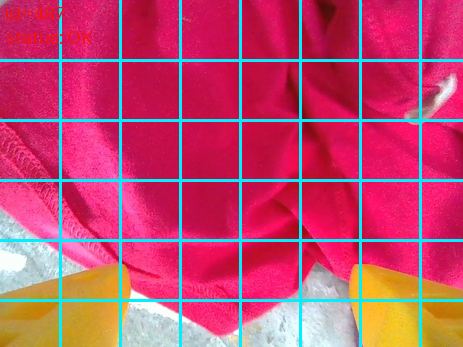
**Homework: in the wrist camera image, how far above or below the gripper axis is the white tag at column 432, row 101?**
Up: 48mm

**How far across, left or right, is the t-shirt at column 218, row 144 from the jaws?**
Left: 10mm

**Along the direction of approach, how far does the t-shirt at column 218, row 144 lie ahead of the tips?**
Approx. 53mm

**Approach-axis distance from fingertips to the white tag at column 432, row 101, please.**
Approx. 51mm

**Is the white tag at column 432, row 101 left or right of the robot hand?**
Right

